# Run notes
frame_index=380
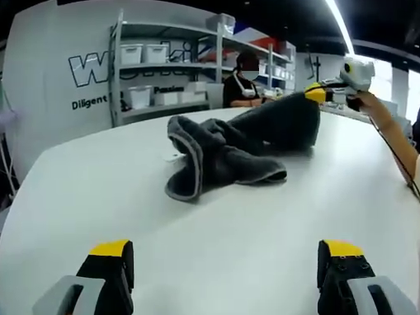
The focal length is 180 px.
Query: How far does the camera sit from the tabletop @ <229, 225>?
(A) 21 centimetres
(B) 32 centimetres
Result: A
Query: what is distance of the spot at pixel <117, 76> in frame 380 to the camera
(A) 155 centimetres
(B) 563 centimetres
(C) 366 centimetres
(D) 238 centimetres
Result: A
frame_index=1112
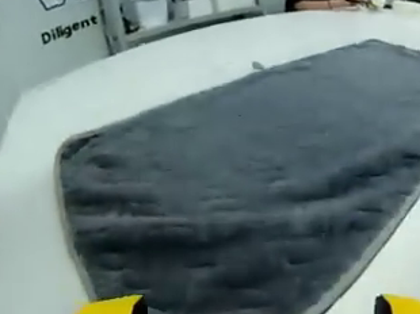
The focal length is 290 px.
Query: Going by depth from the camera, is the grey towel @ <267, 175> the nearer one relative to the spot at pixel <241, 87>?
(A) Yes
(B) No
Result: A
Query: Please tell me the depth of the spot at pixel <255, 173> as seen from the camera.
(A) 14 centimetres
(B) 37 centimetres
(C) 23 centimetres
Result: C
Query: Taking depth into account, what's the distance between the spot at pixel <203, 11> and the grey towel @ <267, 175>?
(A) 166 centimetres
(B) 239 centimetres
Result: B
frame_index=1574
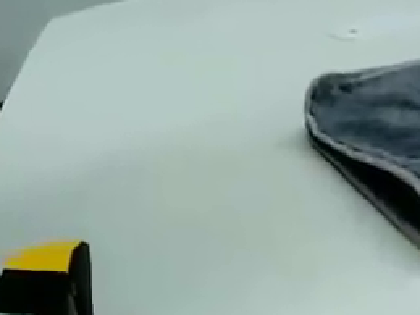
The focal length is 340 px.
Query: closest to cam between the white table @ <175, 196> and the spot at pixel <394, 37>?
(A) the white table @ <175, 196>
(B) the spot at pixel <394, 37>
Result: A
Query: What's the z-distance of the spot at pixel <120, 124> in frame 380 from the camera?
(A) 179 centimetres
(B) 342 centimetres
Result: A
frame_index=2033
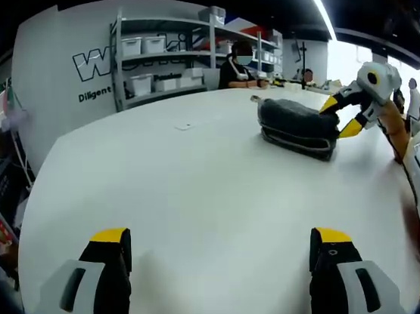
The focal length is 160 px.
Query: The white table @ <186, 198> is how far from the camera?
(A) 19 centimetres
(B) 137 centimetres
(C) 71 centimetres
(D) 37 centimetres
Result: A
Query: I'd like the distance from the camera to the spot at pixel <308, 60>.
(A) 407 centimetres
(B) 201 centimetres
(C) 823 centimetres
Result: A
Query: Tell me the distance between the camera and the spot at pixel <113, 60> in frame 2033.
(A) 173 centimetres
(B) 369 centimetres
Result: A
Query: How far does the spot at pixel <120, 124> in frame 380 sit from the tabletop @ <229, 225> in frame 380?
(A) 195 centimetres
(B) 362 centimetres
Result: A
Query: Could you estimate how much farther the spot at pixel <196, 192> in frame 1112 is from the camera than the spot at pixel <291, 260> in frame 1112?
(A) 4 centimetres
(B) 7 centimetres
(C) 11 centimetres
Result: B
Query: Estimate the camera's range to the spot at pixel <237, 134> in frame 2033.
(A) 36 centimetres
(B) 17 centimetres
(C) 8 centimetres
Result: A
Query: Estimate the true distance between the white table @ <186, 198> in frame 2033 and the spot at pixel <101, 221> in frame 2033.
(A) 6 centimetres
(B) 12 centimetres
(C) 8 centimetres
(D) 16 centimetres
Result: B
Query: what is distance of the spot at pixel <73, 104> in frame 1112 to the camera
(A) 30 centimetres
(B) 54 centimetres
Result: B
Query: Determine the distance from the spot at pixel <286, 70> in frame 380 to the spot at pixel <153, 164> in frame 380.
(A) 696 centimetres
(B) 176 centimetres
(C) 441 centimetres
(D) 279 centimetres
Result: C
